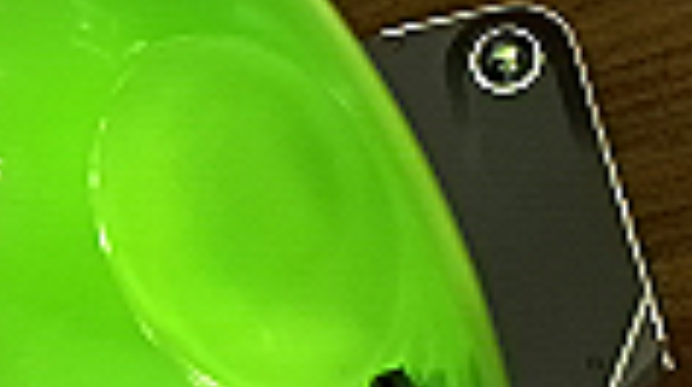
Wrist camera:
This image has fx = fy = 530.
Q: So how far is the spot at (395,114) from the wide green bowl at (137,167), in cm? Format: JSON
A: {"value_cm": 10.5}
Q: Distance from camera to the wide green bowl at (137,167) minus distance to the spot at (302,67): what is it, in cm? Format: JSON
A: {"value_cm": 3.1}
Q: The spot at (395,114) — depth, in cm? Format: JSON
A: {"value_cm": 10.3}
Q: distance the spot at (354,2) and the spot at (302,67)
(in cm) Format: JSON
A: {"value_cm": 43.9}
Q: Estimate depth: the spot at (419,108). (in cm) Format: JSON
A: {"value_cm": 44.7}
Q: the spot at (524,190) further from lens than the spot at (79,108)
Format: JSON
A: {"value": true}
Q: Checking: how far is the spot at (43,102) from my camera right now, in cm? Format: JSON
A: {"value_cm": 16.4}
